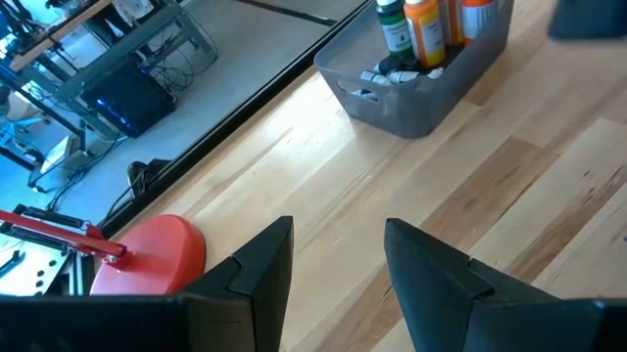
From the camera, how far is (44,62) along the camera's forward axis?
2.617 metres

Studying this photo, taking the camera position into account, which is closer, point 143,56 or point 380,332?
point 380,332

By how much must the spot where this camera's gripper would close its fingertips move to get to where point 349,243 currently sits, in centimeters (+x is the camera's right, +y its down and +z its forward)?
(2.2, 4.3, 19.0)

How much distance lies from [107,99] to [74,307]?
3.055 m

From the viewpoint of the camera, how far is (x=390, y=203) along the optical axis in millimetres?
306

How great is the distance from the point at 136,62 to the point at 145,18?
22.68 inches

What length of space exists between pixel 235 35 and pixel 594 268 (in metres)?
3.380

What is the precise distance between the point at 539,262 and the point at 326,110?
295mm

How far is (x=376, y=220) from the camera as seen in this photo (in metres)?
0.302

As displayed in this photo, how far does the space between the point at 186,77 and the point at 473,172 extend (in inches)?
123.87

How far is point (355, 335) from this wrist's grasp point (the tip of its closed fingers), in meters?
0.176

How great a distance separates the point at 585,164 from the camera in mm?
254

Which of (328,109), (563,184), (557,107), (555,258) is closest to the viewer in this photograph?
(555,258)

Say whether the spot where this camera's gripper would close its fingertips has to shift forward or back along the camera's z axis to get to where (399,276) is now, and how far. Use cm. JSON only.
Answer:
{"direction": "back", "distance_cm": 1.8}

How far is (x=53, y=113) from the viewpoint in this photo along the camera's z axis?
9.385ft

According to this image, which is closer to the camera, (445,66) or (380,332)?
(380,332)

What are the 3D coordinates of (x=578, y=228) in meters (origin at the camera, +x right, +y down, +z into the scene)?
(0.193, 0.037, 0.230)

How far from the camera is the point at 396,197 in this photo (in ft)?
1.011

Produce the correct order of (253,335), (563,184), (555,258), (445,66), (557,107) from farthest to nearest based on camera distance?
(445,66), (557,107), (563,184), (555,258), (253,335)

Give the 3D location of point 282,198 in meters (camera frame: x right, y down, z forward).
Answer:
(-0.038, 0.024, 0.369)

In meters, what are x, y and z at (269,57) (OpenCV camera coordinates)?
(-0.362, -0.967, 2.520)

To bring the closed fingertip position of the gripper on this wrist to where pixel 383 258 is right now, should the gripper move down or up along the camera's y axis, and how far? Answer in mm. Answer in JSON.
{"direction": "down", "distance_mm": 51}

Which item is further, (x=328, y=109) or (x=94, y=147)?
(x=94, y=147)

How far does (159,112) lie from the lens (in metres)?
2.751

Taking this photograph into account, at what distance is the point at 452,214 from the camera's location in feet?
0.903

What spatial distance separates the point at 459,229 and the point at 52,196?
3479 mm

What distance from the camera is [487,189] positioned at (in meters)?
0.275
